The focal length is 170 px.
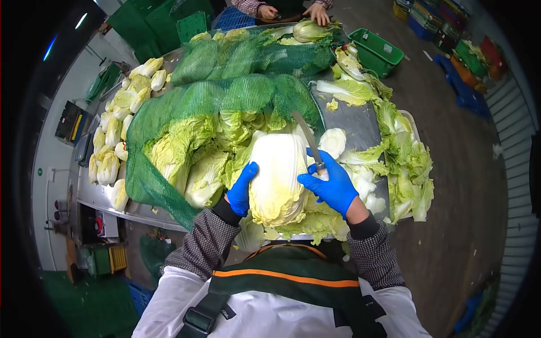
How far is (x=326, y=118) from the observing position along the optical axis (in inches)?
23.60

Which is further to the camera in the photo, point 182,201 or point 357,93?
point 357,93

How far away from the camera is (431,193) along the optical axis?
2.023 feet

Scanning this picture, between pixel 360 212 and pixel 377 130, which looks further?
pixel 377 130

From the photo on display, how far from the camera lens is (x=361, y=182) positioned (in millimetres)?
492

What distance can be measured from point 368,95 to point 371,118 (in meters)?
0.095

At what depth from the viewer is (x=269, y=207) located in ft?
1.003

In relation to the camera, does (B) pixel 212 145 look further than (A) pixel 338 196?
Yes

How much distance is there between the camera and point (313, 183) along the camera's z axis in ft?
0.933

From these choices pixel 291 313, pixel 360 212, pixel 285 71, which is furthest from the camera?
pixel 285 71

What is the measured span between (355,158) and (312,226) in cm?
26.2

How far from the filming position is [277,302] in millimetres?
191

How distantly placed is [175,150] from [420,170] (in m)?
0.875

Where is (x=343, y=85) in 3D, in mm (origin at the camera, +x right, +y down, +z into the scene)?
(246, -356, 584)

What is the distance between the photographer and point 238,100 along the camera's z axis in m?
0.438

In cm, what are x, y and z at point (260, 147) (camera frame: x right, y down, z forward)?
(-3.8, -5.2, 30.7)

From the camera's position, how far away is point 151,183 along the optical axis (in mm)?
412

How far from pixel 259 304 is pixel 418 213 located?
0.836m

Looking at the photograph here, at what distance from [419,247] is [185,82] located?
185.2 cm

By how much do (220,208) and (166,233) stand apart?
1.726 metres

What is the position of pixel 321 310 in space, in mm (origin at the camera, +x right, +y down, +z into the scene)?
(56, 188, 182)

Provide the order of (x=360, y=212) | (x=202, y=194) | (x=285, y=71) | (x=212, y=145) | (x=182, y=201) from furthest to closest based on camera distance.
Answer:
(x=285, y=71)
(x=212, y=145)
(x=202, y=194)
(x=182, y=201)
(x=360, y=212)

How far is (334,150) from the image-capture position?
0.502 meters
